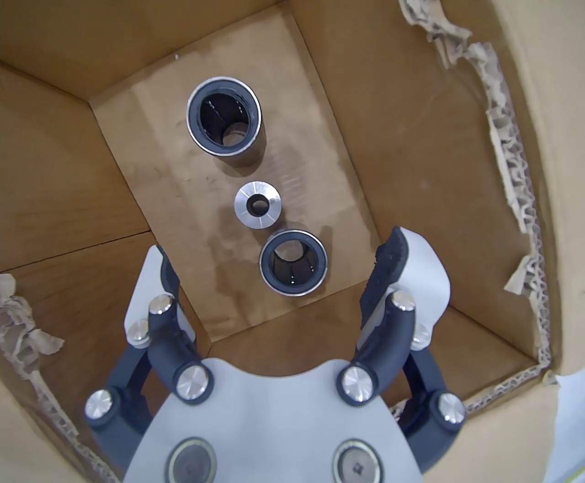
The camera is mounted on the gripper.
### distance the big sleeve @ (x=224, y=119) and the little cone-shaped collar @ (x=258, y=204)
Roughly 7.9 cm

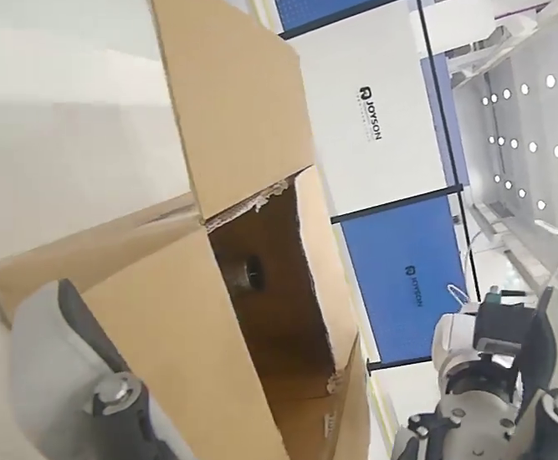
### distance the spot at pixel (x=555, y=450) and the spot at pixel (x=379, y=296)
Roughly 352.6 cm

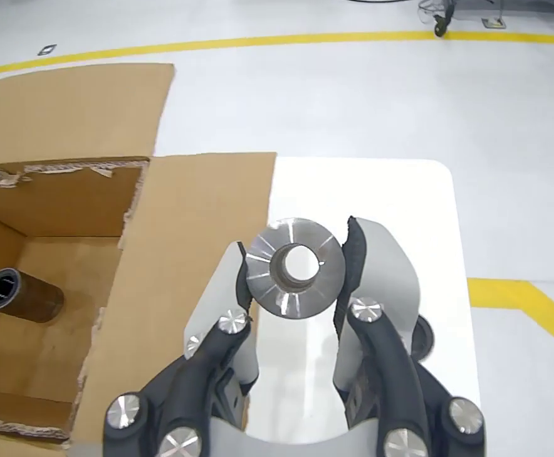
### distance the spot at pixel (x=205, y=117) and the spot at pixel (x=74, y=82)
Roughly 127.0 cm

